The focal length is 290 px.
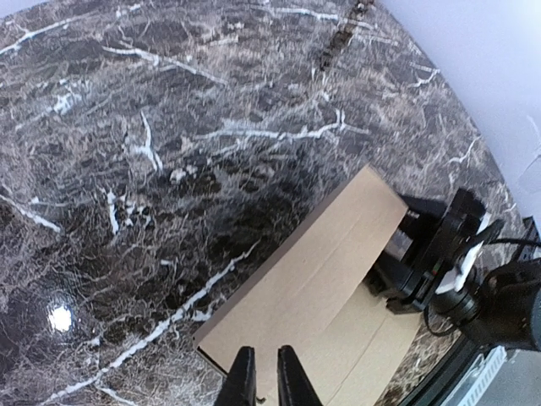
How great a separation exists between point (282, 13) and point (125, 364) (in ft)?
1.691

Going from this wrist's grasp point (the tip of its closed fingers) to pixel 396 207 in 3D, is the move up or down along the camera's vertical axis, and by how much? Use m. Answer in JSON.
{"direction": "up", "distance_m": 0.051}

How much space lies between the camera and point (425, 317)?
294mm

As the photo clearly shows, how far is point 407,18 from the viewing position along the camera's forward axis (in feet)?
1.957

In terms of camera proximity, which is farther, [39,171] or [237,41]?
[237,41]

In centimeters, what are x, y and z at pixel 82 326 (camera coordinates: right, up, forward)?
(-15.1, -10.2, 19.5)

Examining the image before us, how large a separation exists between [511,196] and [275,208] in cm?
56.0

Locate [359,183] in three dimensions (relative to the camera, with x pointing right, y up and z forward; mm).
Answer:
(71, 15, 207)

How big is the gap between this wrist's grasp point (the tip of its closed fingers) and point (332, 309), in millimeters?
84

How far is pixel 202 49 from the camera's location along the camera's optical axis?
12.95 inches

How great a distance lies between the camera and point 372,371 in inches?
9.92

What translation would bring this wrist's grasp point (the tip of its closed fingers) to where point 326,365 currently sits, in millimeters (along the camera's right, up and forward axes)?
(58, -100, 150)

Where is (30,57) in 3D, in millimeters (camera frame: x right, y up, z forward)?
(-297, 187, 252)

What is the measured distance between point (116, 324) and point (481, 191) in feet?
1.884

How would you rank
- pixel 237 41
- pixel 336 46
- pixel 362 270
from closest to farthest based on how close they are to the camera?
pixel 362 270
pixel 237 41
pixel 336 46

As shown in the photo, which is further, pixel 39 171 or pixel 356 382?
pixel 356 382

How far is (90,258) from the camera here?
0.216m

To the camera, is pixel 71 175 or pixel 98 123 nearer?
pixel 71 175

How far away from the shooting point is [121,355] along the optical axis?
0.649 ft

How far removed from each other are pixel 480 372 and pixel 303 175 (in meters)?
0.394

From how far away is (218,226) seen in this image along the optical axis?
0.262m

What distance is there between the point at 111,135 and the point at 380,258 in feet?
0.907

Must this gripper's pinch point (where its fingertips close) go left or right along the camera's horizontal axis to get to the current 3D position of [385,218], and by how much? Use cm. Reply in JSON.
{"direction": "right", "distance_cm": 8.7}

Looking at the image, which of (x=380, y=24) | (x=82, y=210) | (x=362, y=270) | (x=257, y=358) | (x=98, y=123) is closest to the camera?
(x=257, y=358)

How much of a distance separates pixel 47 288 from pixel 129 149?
15.2cm

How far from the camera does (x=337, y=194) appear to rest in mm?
200

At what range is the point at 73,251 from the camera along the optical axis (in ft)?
0.697
